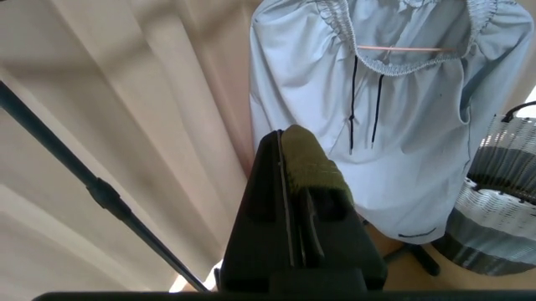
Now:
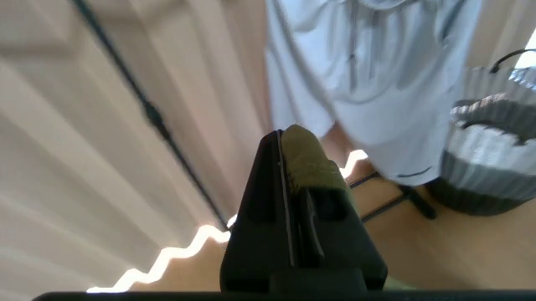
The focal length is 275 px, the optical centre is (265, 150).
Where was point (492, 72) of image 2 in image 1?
[504, 121]
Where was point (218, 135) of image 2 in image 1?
[197, 186]
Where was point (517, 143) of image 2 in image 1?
[535, 213]
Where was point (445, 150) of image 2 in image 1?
[454, 208]
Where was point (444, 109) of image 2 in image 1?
[459, 179]
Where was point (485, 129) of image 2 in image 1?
[500, 194]
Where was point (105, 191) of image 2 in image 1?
[62, 249]
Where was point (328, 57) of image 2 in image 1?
[324, 116]
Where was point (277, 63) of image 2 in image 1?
[265, 115]
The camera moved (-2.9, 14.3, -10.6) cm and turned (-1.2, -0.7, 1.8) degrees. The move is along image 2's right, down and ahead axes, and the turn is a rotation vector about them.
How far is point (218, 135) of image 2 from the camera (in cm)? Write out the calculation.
Same point in image 1: (197, 186)
Lens distortion: small
Corrected for the turn = (197, 186) rotated by (1.2, 0.7, -1.8) degrees = (202, 182)
Parallax in y = 182 − 135 = 47 px
Pixels from centre = 182 − 150 = 32 px
Depth = (focal length × move down − pixels from centre × move ahead) / parallax = (275 × 14.3 − 32 × (-10.6)) / 47 = (3932.5 − (-339.2)) / 47 = 4271.7 / 47 = 90.9 cm
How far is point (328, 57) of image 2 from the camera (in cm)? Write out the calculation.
Same point in image 1: (324, 116)
Lens distortion: small
Corrected for the turn = (324, 116) rotated by (1.2, 0.7, -1.8) degrees = (327, 108)
Parallax in y = 108 − 57 = 51 px
Pixels from centre = 108 − 150 = -42 px
Depth = (focal length × move down − pixels from centre × move ahead) / parallax = (275 × 14.3 − (-42) × (-10.6)) / 51 = (3932.5 − 445.2) / 51 = 3487.3 / 51 = 68.4 cm
